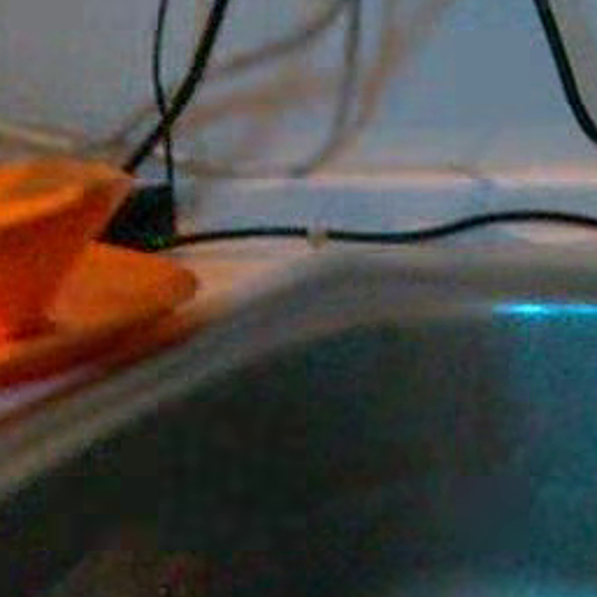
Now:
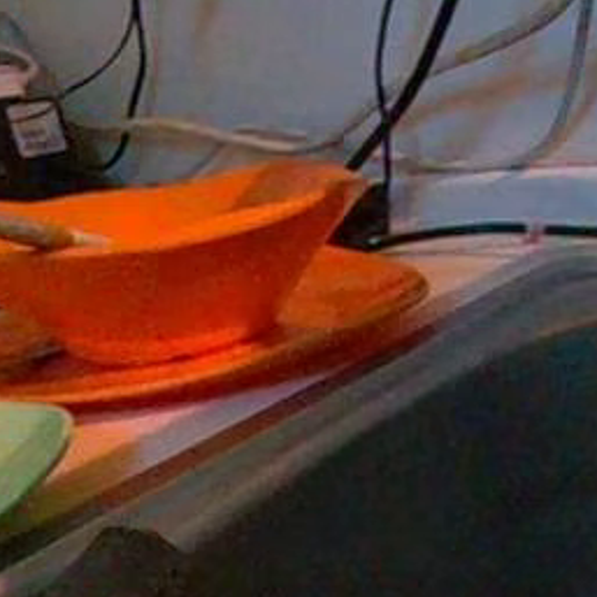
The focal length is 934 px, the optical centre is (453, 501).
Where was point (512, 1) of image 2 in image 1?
[285, 12]
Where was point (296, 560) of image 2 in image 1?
[46, 554]
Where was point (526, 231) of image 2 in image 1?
[308, 234]
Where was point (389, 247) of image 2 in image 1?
[174, 247]
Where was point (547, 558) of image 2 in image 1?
[320, 549]
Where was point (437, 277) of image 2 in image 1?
[210, 277]
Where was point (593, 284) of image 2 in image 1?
[363, 288]
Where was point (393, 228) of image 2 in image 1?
[180, 229]
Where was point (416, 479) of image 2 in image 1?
[179, 474]
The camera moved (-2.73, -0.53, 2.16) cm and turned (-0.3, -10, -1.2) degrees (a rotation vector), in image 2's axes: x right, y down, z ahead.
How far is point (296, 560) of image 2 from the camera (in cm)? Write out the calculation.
Same point in image 1: (46, 554)
Lens distortion: small
Corrected for the turn = (46, 554) rotated by (0.3, 10, 1.2) degrees = (227, 540)
Disparity in x = 227 − 296 = -69 px
Pixels from centre = 227 − 453 = -226 px
Depth = (focal length × move right − pixels from centre × move ahead) ÷ disparity = (934 × (-2.73) − (-226) × 2.16) ÷ (-69) = (-2549.82 − (-488.16)) ÷ (-69) = -2061.66 ÷ (-69) = 29.9 cm
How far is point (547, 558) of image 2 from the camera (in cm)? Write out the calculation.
Same point in image 1: (320, 549)
Lens distortion: small
Corrected for the turn = (320, 549) rotated by (0.3, 10, 1.2) degrees = (483, 543)
Disparity in x = 483 − 547 = -64 px
Pixels from centre = 483 − 453 = 30 px
Depth = (focal length × move right − pixels from centre × move ahead) ÷ disparity = (934 × (-2.73) − 30 × 2.16) ÷ (-64) = (-2549.82 − 64.8) ÷ (-64) = -2614.62 ÷ (-64) = 40.9 cm
